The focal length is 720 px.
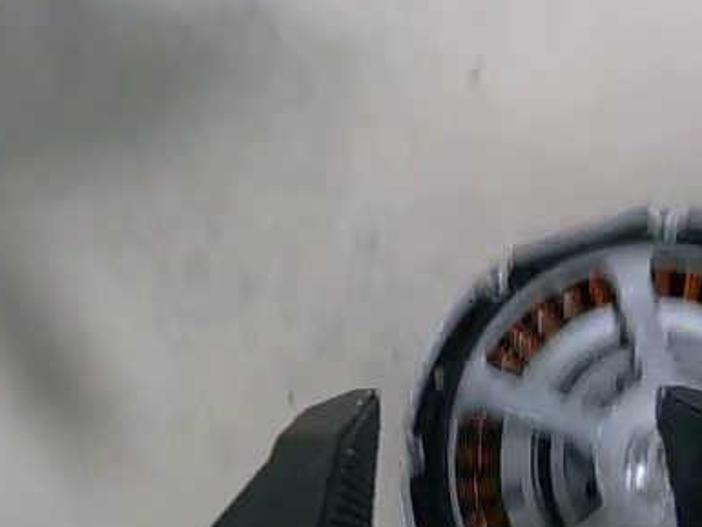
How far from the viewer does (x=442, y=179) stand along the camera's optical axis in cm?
16.6

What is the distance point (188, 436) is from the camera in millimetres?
149

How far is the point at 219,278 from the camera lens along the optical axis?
0.160 m

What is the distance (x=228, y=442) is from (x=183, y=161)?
6.4 cm

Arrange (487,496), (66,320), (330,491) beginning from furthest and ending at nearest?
(66,320), (487,496), (330,491)

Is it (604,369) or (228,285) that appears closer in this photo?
(604,369)

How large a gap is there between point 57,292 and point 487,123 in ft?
0.337

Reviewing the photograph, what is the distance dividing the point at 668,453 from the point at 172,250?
0.111 meters

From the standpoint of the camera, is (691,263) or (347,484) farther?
(691,263)

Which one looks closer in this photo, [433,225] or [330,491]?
[330,491]

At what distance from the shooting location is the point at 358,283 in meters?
0.158

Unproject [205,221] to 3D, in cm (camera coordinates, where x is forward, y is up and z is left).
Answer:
(16.5, 0.9, 3.1)

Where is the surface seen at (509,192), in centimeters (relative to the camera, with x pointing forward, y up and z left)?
(16.5, 1.6, -3.7)

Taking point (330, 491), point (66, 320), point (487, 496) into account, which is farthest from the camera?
point (66, 320)

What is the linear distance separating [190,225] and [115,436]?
0.156 ft

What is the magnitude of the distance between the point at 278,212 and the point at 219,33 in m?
0.048

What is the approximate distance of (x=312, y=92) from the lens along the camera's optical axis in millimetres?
174

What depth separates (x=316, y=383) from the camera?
151mm

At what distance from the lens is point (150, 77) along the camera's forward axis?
17.7cm

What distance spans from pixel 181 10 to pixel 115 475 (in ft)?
0.355

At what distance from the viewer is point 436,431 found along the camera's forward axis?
13.5 cm

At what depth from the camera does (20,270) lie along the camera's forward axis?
163mm

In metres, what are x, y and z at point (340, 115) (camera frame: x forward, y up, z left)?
(0.172, 0.034, 0.002)
